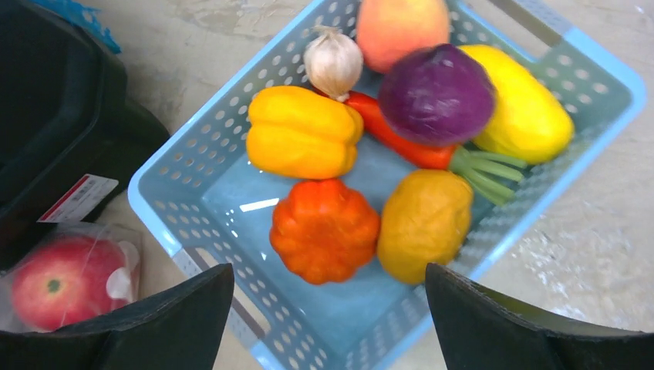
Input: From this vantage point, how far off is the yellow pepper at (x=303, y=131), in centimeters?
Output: ~23.9 cm
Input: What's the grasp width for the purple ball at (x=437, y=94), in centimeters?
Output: ~6.9 cm
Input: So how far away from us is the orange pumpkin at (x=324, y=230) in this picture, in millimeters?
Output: ~239 mm
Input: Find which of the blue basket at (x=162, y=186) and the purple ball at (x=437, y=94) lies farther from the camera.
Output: The blue basket
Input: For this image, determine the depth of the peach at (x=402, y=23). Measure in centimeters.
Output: ~23.9 cm
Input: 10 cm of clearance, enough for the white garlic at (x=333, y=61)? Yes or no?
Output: Yes
